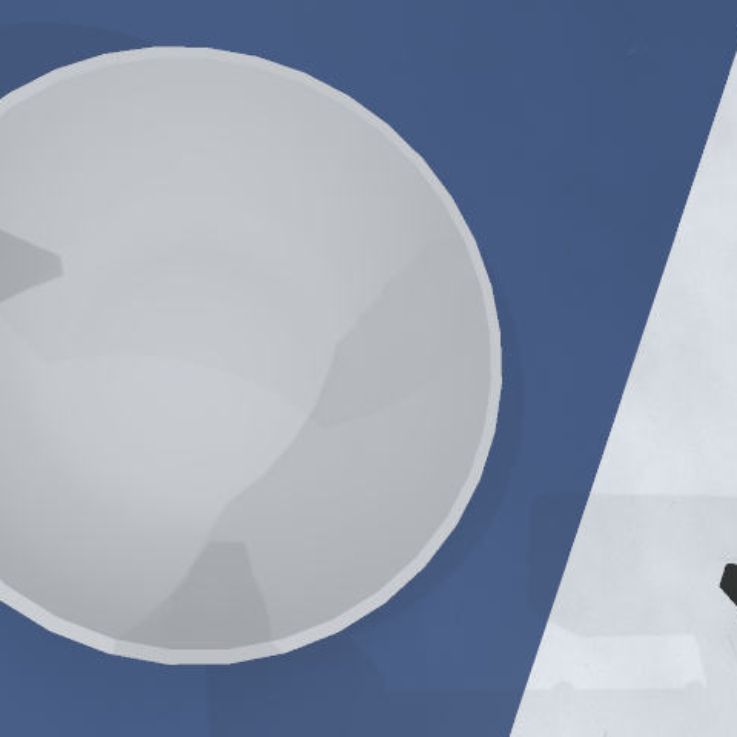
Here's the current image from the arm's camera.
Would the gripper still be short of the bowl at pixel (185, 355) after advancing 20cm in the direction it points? no
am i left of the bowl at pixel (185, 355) no
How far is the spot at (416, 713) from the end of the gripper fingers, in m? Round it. Distance is 0.12m.
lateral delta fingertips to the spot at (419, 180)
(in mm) Maybe 30mm to the right.
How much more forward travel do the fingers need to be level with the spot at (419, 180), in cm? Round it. The spot at (419, 180) is 11cm ahead.
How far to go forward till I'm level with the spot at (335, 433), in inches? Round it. Something like 4in.
